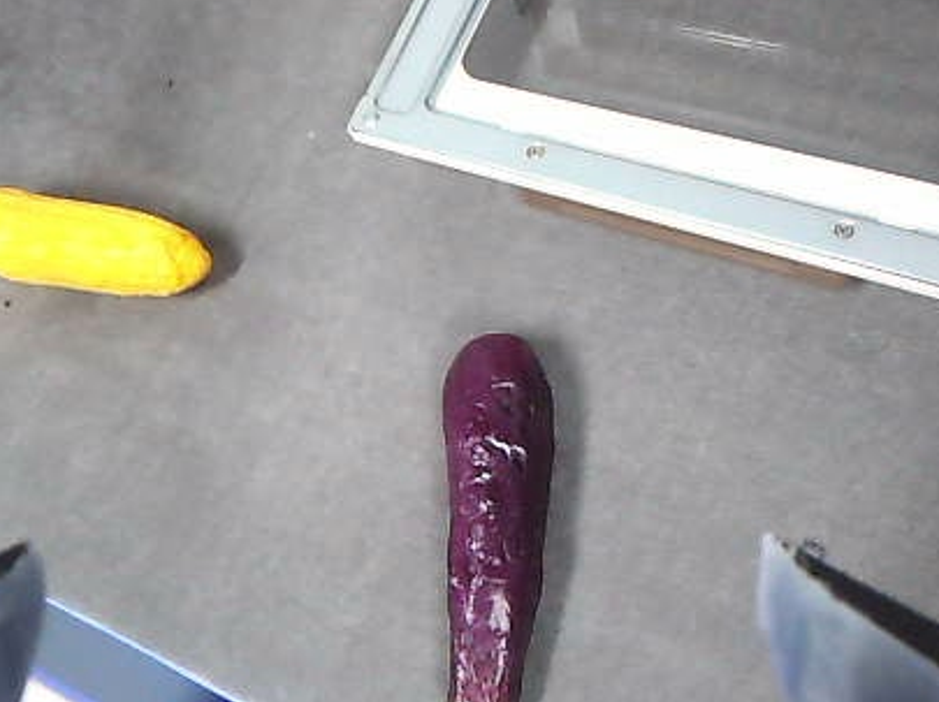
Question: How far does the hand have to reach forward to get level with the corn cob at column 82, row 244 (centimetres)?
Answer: 35.2 centimetres.

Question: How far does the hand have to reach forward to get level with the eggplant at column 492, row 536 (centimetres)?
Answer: 22.2 centimetres.

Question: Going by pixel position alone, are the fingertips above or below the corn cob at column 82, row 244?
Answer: Below.

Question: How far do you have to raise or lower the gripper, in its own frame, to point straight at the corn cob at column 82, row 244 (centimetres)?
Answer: Down: 4.8 centimetres.

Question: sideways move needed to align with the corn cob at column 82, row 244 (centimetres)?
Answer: Left: 15.2 centimetres.

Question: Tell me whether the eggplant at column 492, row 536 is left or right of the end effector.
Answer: Right.

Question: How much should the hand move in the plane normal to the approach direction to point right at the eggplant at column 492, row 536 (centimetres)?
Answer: Right: 2.8 centimetres, down: 12.6 centimetres.

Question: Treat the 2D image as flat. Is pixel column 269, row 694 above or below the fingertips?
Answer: Below.

